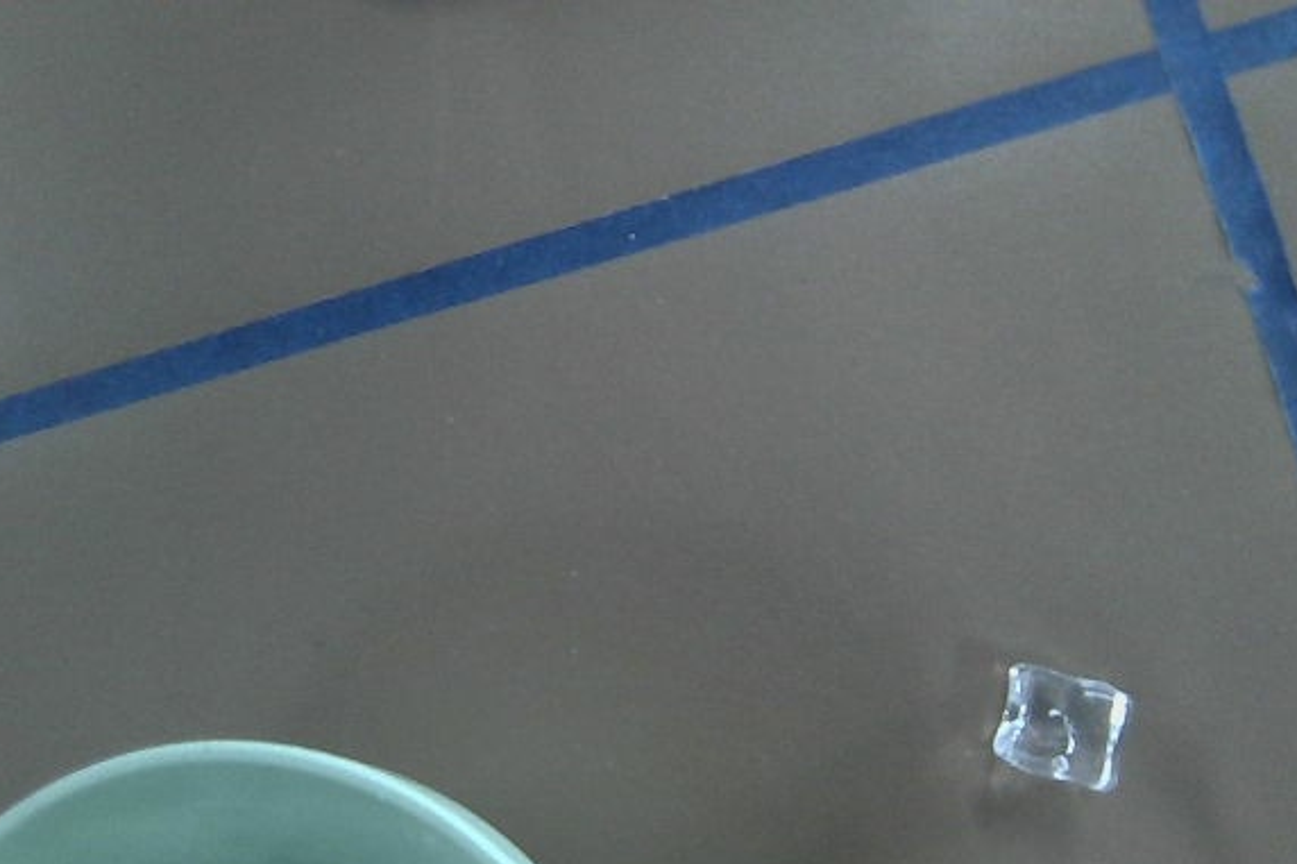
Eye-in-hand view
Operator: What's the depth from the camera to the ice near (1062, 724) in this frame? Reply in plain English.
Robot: From where the picture was taken, the ice near (1062, 724) is about 7.8 in away.
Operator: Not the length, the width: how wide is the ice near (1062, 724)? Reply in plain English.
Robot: The real width of the ice near (1062, 724) is roughly 0.8 in.
